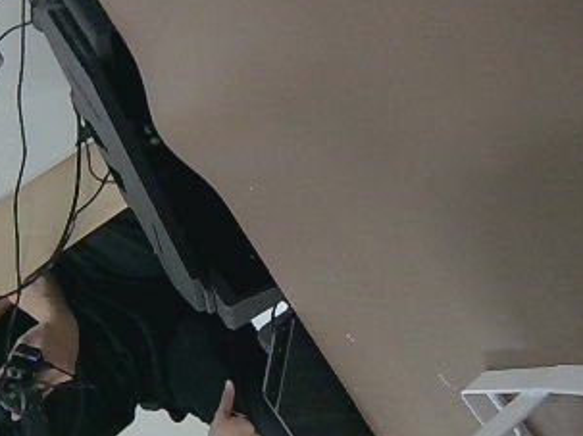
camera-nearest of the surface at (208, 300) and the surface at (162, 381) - the surface at (208, 300)
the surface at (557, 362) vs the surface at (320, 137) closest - the surface at (557, 362)
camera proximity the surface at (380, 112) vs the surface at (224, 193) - the surface at (380, 112)
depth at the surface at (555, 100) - 0.232 m
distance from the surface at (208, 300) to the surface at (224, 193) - 0.111 m
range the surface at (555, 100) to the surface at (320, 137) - 0.154 m
